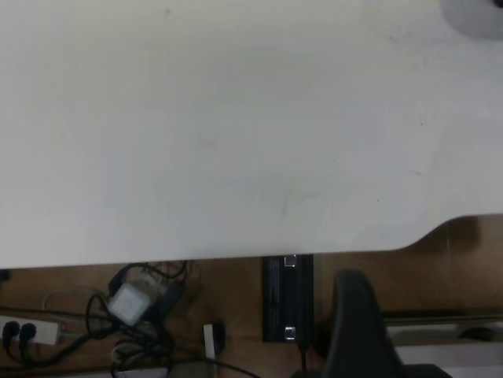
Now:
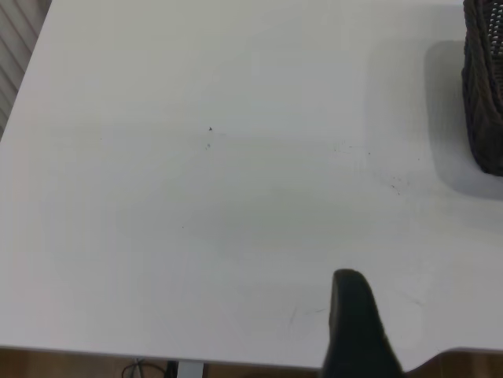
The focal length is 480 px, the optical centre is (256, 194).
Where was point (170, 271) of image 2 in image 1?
[150, 171]
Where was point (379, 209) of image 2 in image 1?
[375, 70]
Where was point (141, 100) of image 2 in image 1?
out of view
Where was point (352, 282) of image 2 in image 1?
on the gripper
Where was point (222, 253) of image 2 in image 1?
[203, 145]
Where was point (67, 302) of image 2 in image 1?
[47, 216]
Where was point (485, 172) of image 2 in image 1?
[500, 6]
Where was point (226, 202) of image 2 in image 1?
[200, 84]
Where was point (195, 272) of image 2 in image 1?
[177, 169]
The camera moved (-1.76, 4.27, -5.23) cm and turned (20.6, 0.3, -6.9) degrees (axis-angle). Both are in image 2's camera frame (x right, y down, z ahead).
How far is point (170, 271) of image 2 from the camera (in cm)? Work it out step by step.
Same point in image 1: (150, 171)
Lens distortion: small
Without the rotation = (150, 171) rotated by (-20.6, -0.3, 6.9) degrees = (135, 335)
Shift in y = 335 − 271 = 64 px
Pixels from centre = 335 − 194 = 141 px
Depth = (focal length × move down − pixels from centre × move ahead) / shift = (480 × 4.27 − 141 × (-5.23)) / 64 = (2049.6 − (-737.43)) / 64 = 2787.03 / 64 = 43.5 cm
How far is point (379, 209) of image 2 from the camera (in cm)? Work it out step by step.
Same point in image 1: (375, 70)
Lens distortion: small
Without the rotation = (375, 70) rotated by (-20.6, -0.3, 6.9) degrees = (373, 260)
Shift in y = 260 − 209 = 51 px
Pixels from centre = 260 − 194 = 66 px
Depth = (focal length × move down − pixels from centre × move ahead) / shift = (480 × 4.27 − 66 × (-5.23)) / 51 = (2049.6 − (-345.18)) / 51 = 2394.78 / 51 = 47.0 cm
